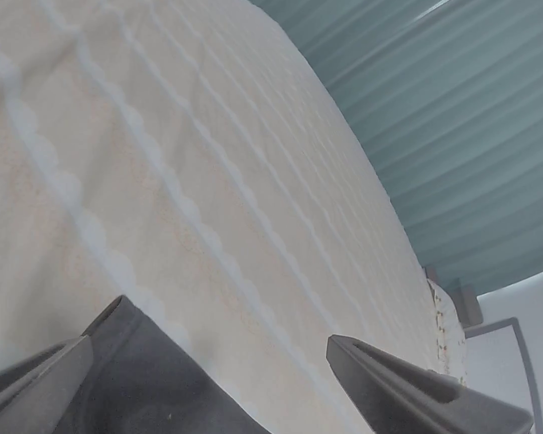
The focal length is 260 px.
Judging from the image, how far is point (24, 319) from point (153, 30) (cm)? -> 32 cm
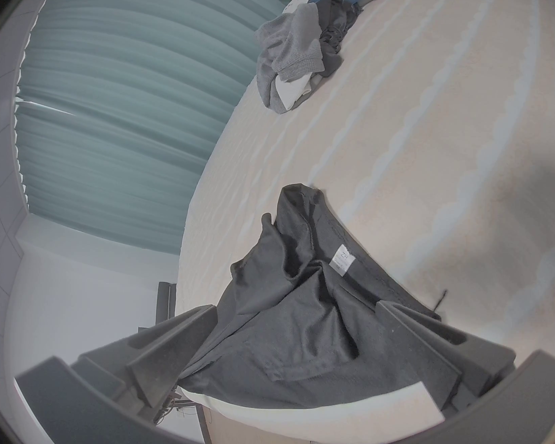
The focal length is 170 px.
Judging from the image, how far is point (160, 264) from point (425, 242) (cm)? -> 287 cm
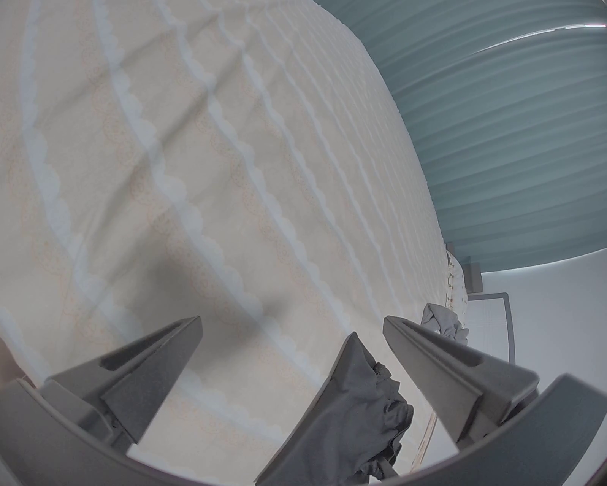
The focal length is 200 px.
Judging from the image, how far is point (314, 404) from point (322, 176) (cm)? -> 28 cm
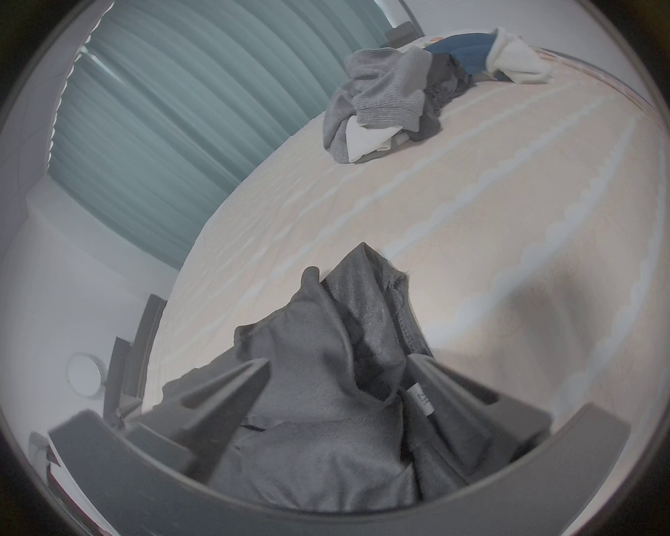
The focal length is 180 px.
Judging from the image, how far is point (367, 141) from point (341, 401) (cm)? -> 28 cm
